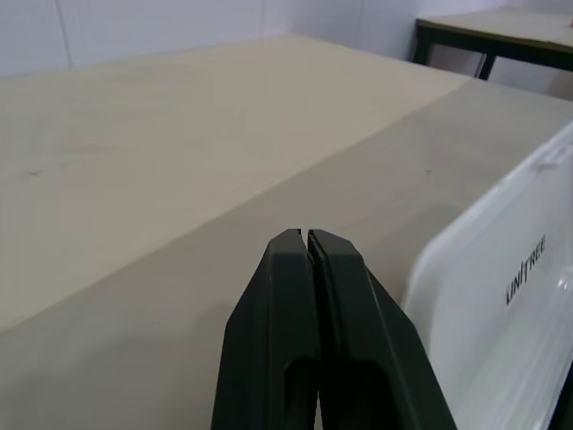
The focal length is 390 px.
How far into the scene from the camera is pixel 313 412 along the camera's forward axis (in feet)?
0.21

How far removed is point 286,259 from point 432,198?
0.844ft

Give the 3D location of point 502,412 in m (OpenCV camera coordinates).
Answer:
(0.105, 0.097, 0.188)

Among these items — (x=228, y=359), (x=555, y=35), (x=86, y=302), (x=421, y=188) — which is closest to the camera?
(x=228, y=359)

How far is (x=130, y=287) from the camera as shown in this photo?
208 millimetres

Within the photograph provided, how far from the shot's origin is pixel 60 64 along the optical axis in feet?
1.66

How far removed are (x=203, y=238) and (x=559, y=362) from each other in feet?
0.73

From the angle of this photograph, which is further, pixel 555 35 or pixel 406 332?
pixel 555 35

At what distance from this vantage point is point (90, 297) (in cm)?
20.0

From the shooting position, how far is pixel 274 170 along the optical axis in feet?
1.06

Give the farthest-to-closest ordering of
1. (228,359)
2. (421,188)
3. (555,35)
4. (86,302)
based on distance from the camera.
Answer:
(555,35) → (421,188) → (86,302) → (228,359)

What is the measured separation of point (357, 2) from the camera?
0.86m

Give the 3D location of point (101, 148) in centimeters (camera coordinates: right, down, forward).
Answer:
(-16.3, -5.9, 33.6)

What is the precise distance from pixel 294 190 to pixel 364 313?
9.45 inches

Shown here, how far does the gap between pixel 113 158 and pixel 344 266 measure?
299 millimetres

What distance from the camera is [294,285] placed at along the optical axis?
7.0cm

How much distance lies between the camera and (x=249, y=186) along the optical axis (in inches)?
11.87

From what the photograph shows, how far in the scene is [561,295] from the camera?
0.813 ft

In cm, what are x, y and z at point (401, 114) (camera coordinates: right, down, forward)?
(13.7, -12.0, 46.8)

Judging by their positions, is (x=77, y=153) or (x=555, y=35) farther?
(x=555, y=35)

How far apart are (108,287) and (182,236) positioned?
0.182ft

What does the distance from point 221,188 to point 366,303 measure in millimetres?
240

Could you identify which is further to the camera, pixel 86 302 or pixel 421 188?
pixel 421 188
